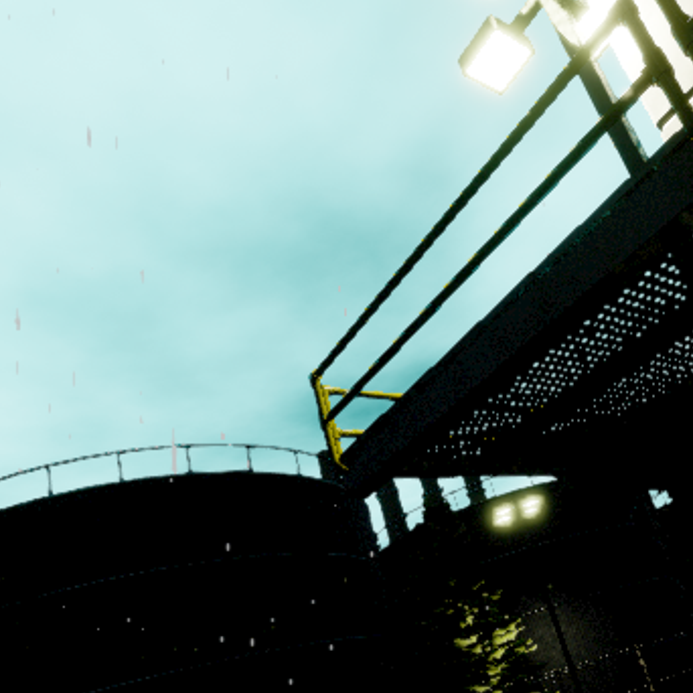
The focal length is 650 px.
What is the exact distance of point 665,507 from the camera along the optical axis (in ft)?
146

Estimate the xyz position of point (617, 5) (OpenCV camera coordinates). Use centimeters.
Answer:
(151, -182, 377)

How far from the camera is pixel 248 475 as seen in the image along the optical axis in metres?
22.8

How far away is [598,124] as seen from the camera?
377cm

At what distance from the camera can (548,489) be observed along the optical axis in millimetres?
32087

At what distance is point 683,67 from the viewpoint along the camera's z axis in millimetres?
6603

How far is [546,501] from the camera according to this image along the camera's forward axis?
104 ft

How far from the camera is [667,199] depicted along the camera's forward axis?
136 inches

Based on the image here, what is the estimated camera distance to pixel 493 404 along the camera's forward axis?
5.65 meters

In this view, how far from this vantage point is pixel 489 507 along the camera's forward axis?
3214 centimetres
